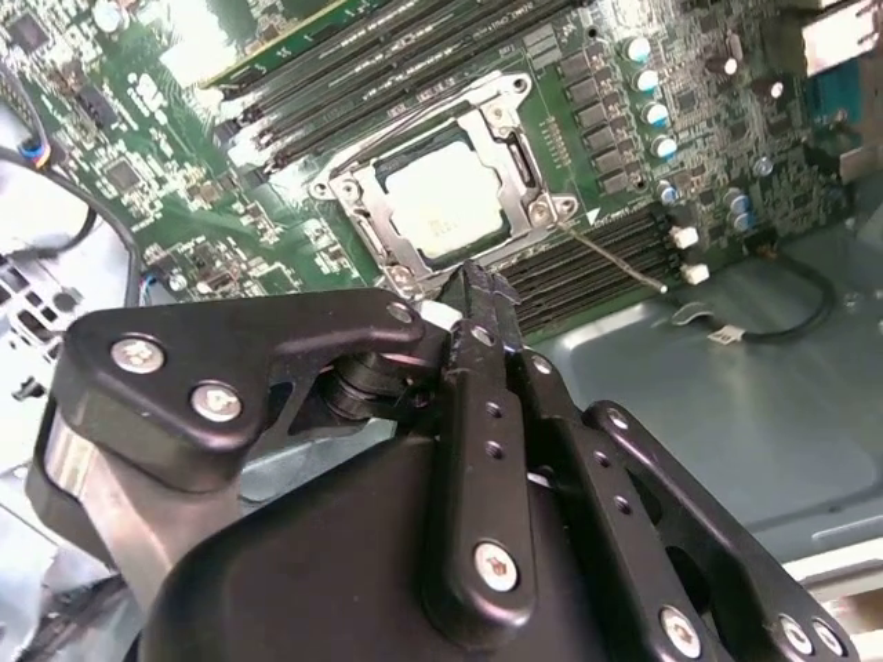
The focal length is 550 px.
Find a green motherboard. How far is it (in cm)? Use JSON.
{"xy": [200, 113], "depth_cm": 22.3}
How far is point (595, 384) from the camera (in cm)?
24.8
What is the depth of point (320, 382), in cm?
10.8
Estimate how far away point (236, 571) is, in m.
0.055
